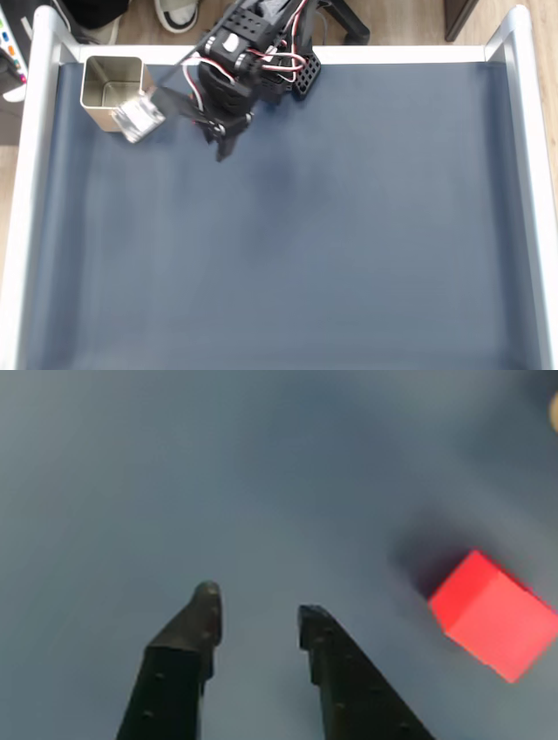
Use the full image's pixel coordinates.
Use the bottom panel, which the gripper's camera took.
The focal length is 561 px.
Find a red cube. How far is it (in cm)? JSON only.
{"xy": [495, 615], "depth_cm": 20.9}
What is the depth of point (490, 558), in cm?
22.5
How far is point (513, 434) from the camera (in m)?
0.23
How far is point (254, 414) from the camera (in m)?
0.24
